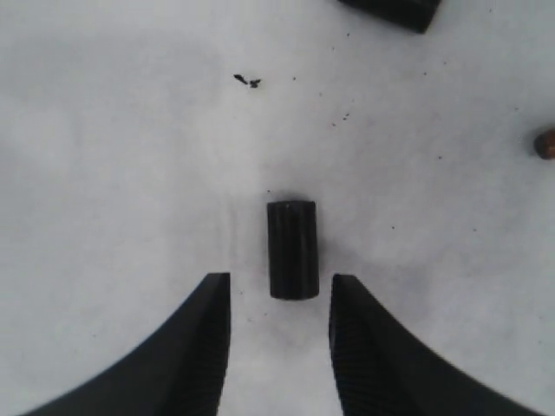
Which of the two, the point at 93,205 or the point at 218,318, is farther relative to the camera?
the point at 93,205

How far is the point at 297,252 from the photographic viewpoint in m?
0.14

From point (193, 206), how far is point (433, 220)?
8.9cm

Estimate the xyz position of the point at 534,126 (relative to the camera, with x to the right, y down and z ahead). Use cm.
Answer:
(8.8, -2.2, 14.9)

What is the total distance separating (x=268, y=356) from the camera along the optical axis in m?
0.16

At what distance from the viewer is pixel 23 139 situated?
0.569ft

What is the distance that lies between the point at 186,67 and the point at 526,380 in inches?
6.57

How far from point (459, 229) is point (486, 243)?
1.0cm

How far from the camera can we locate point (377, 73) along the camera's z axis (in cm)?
15.6

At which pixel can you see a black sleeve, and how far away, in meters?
(292,250), 0.145 meters

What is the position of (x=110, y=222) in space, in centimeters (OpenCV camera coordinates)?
(-6.6, 1.3, 16.9)

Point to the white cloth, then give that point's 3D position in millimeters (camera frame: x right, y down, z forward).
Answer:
(131, 156), at (-57, -13, 168)

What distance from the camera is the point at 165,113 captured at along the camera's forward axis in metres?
0.17

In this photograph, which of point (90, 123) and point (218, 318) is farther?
point (90, 123)

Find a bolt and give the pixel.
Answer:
(546, 143)

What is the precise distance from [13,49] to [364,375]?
0.586ft

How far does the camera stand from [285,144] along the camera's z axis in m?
0.16

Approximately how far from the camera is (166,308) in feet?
0.55

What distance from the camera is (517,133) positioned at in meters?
0.15

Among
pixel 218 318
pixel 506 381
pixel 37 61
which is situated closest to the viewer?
pixel 218 318
